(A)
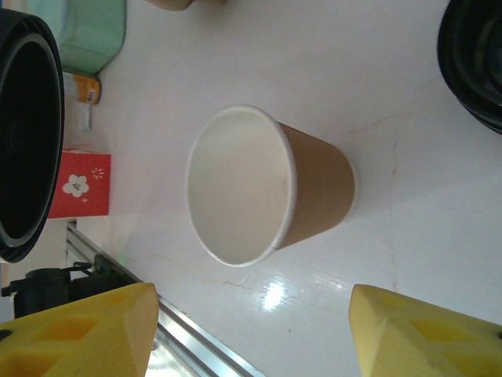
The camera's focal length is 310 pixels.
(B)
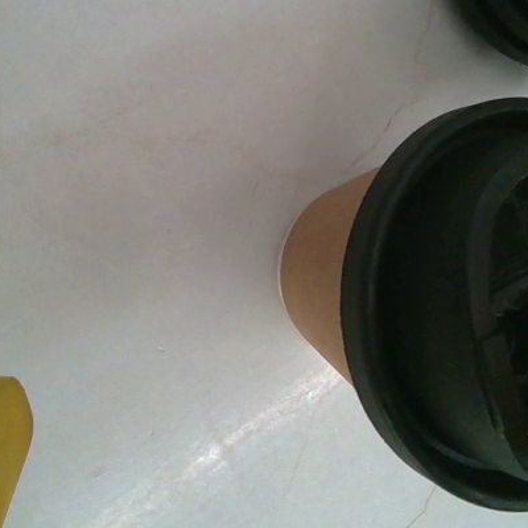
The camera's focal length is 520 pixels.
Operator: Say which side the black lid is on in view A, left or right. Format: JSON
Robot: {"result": "left"}
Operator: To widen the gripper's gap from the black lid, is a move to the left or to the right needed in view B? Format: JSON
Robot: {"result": "left"}
